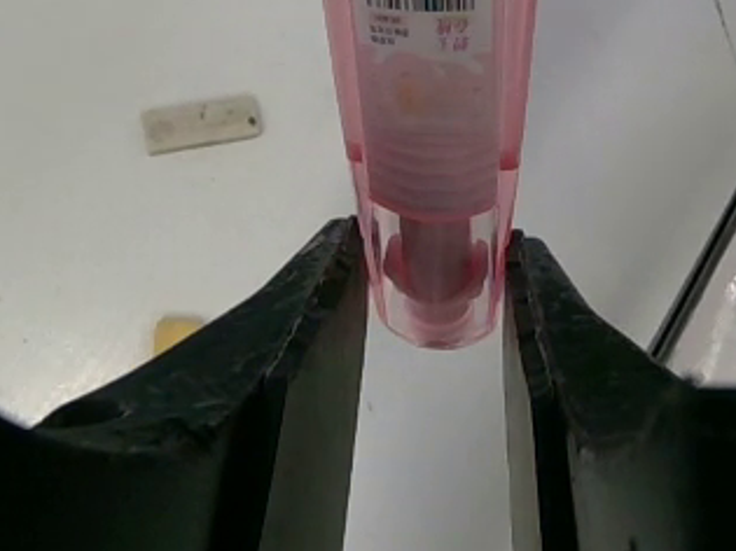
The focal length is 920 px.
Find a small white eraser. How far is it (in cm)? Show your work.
Location: (230, 117)
Edge pixels: (146, 133), (259, 114)
Apparent span = √((259 - 146)² + (133 - 114)²) = 115 px
Actual span ≈ 5.5 cm
Depth = focal length × actual span / apparent span = 920 × 5.5 / 115 = 44.0 cm
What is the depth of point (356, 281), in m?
0.13
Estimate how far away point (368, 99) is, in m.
0.12
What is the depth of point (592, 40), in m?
0.53
